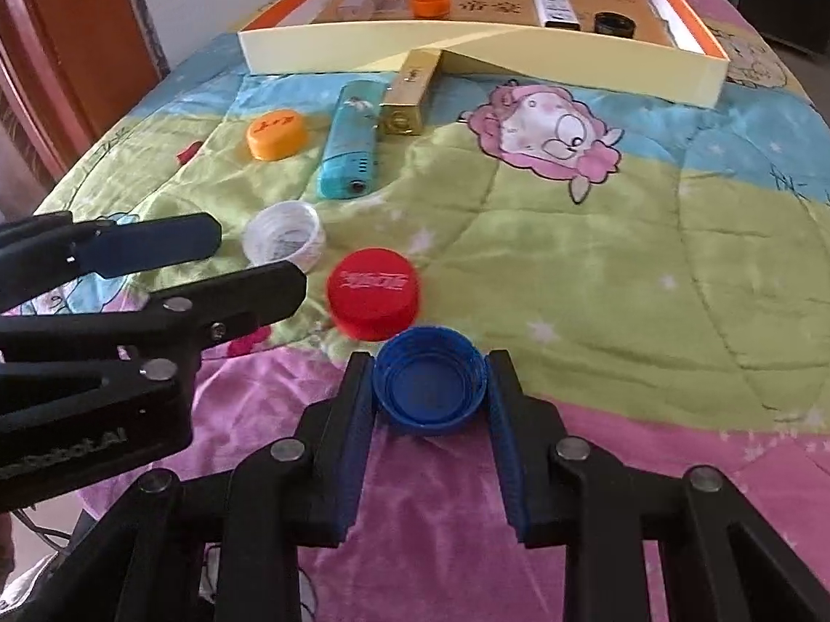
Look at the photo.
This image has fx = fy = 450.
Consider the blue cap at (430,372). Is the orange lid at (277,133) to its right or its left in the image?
left
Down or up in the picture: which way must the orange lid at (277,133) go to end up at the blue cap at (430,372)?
down
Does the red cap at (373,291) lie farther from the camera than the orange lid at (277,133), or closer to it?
closer
